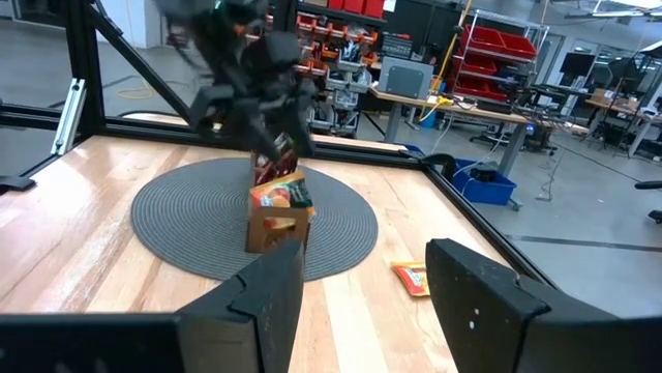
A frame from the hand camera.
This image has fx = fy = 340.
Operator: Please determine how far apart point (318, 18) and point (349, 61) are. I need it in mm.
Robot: 312 millimeters
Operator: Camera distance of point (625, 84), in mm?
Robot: 4214 millimeters
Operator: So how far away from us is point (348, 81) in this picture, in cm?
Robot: 208.3 centimeters
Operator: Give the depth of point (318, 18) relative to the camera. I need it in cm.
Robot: 200.2 centimeters
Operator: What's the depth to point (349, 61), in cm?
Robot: 206.5 centimeters
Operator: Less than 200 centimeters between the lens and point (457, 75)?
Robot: No
